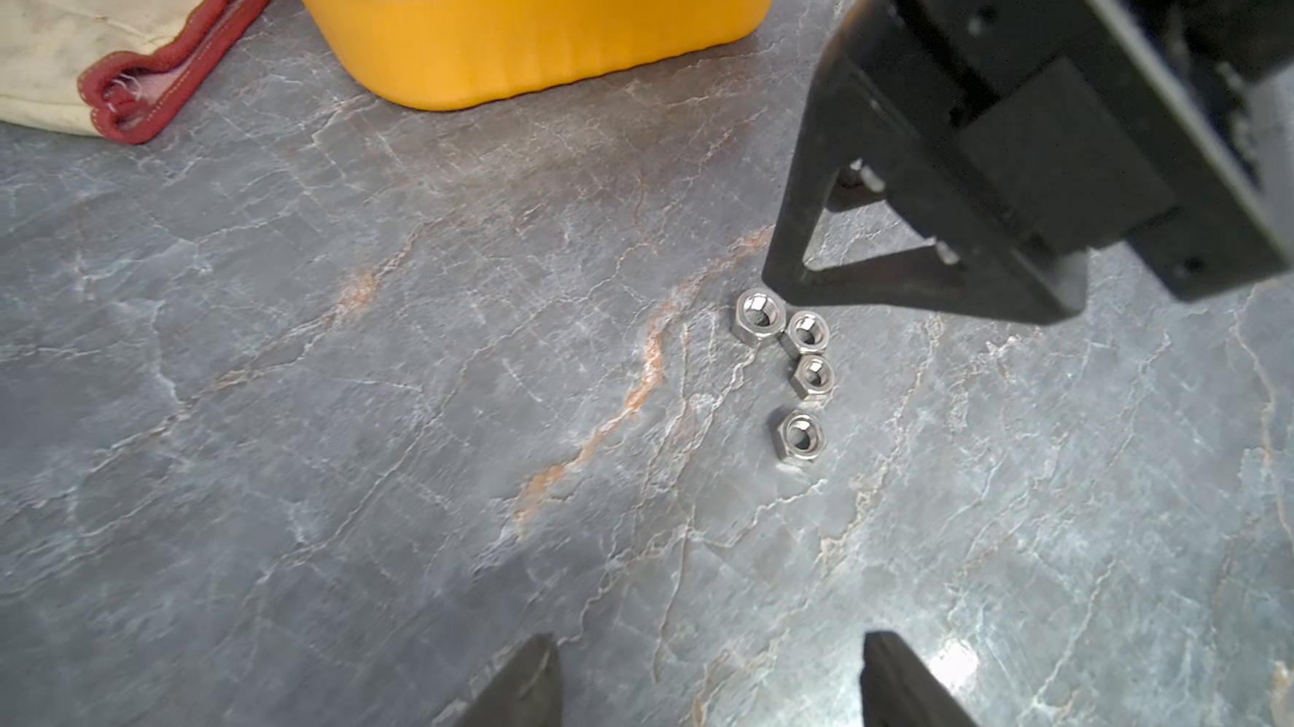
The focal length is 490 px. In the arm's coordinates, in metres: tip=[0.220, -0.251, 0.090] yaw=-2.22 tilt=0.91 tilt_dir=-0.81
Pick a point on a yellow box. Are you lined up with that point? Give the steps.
Yellow box: pixel (474, 26)
Spot straight below the gripper: (660, 641)
Offset right in the image: about -0.085 m
Offset up in the image: about 0.201 m
Image right, in the arm's axes = (cos(yaw), sin(yaw)) = (cos(-2.22), sin(-2.22)) = (-0.605, -0.797)
Image up, in the arm's axes = (-sin(yaw), cos(yaw)) = (0.797, -0.605)
Move = offset right * image right + offset up * image up = -0.085 * (-0.605, -0.797) + 0.201 * (0.797, -0.605) = (0.212, -0.054) m
Target = tip + move = (0.220, -0.251) + (0.212, -0.054) = (0.432, -0.305) m
Distance to move = sqrt(0.212^2 + (-0.054)^2) = 0.219 m
Lined up (within 0.02 m)? 0.219 >= 0.02, so no
